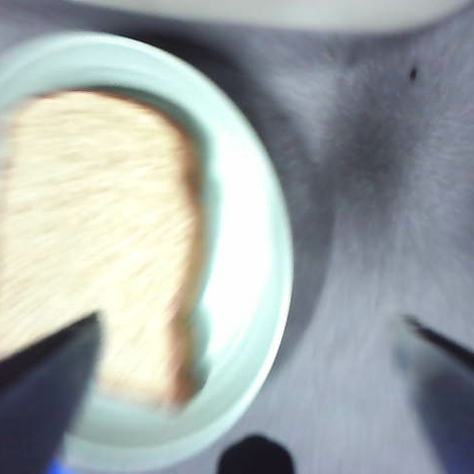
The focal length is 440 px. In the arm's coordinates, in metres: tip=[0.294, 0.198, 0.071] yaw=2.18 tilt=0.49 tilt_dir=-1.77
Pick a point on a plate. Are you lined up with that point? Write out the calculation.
Plate: at (239, 315)
Going straight down, the gripper lands at: (288, 297)
Gap right in the picture ~ -0.026 m
Gap up in the picture ~ -0.012 m
Picture right, in the arm's axes = (cos(yaw), sin(yaw)) = (cos(2.18), sin(2.18)) = (-0.572, 0.820)
Picture up, in the arm's axes = (-sin(yaw), cos(yaw)) = (-0.820, -0.572)
Move = gap right * picture right + gap up * picture up = -0.026 * (-0.572, 0.820) + (-0.012) * (-0.820, -0.572) = (0.025, -0.014) m
Target = tip + move = (0.294, 0.198) + (0.025, -0.014) = (0.319, 0.184) m
Length of the move = sqrt(0.025**2 + (-0.014)**2) = 0.029 m
Lined up (within 0.02 m)? 0.029 >= 0.02, so no
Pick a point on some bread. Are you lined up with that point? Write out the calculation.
Bread: at (95, 222)
Going straight down, the gripper lands at: (288, 297)
Gap right in the picture ~ -0.086 m
Gap up in the picture ~ 0.028 m
Picture right, in the arm's axes = (cos(yaw), sin(yaw)) = (cos(2.18), sin(2.18)) = (-0.572, 0.820)
Picture up, in the arm's axes = (-sin(yaw), cos(yaw)) = (-0.820, -0.572)
Move = gap right * picture right + gap up * picture up = -0.086 * (-0.572, 0.820) + 0.028 * (-0.820, -0.572) = (0.026, -0.087) m
Target = tip + move = (0.294, 0.198) + (0.026, -0.087) = (0.320, 0.111) m
Length of the move = sqrt(0.026**2 + (-0.087)**2) = 0.091 m
Lined up (within 0.02 m)? 0.091 >= 0.02, so no
